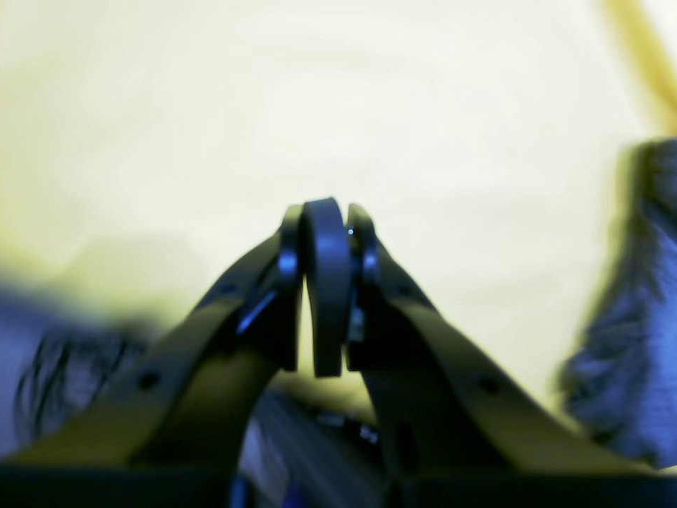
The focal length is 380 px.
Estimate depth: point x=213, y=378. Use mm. Depth: 68mm.
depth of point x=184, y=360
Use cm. Roughly 6cm from the viewpoint.
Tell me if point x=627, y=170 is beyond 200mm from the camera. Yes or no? Yes
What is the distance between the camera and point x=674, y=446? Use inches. About 13in.
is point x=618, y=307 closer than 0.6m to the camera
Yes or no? Yes
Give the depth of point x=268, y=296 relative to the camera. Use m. It's roughly 0.09m from the lens.
